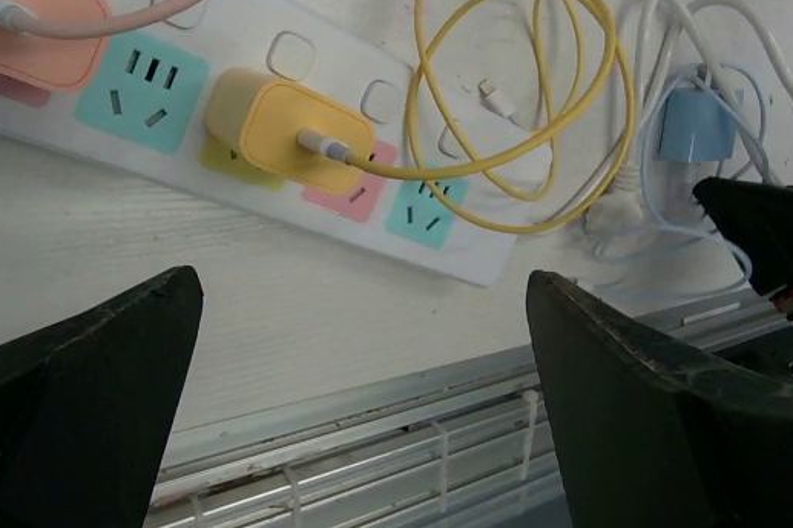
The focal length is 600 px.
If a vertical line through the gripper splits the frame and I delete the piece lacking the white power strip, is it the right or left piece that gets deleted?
right
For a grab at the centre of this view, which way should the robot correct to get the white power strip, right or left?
left
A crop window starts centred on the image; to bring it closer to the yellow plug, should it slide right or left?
left
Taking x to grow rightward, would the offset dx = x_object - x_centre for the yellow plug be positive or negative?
negative
